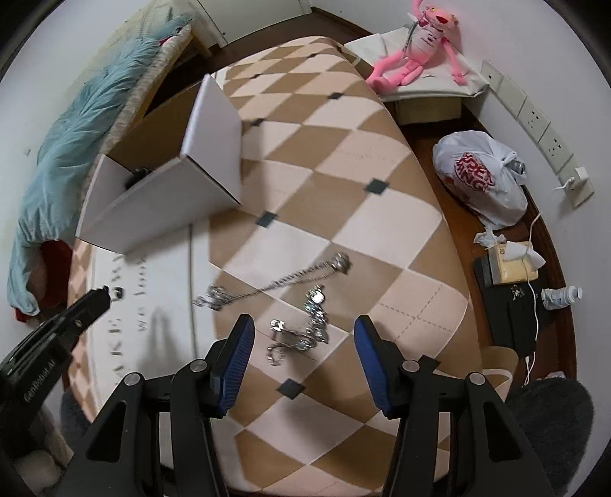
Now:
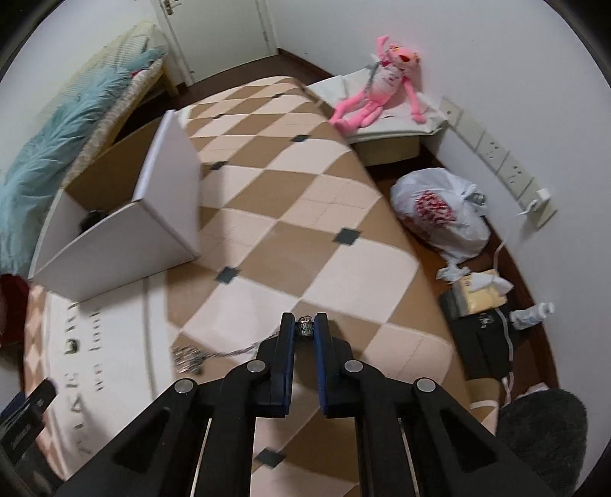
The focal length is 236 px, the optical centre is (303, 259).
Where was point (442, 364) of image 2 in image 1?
[457, 315]
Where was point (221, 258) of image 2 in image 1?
[261, 204]
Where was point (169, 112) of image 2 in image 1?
[207, 75]
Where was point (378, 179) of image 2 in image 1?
[419, 137]
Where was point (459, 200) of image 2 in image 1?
[498, 166]
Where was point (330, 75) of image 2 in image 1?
[368, 32]
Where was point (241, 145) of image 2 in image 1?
[279, 103]
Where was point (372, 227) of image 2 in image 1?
[400, 179]
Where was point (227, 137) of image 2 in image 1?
[265, 96]
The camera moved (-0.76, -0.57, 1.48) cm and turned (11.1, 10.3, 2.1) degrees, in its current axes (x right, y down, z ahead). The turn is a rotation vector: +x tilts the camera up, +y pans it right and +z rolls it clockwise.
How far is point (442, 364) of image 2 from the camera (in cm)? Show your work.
Same point in image 1: (457, 315)
Lens distortion: too large to triangulate
Depth ≈ 10.8 cm
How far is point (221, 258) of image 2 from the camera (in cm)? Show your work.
Same point in image 1: (261, 204)
Lens distortion: small
Corrected for the turn = (261, 204) rotated by (-11.1, -10.3, -2.1) degrees = (216, 252)
Disparity in y = 252 − 258 = -6 px, too small to triangulate
Depth ≈ 15.9 cm
